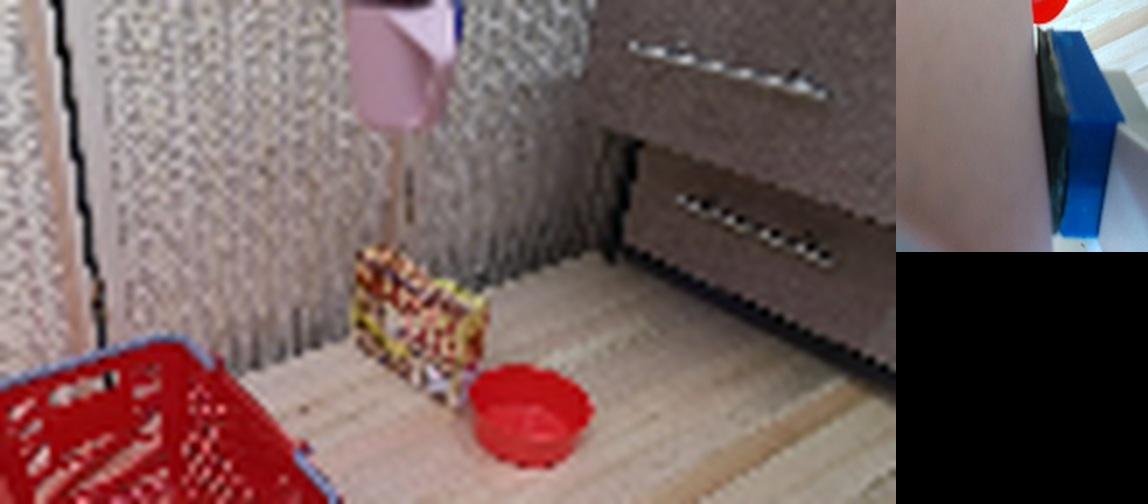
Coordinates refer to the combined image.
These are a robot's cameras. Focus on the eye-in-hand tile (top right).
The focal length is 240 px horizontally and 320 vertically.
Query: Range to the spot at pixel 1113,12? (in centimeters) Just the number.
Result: 48.0
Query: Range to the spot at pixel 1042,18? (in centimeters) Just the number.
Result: 45.3
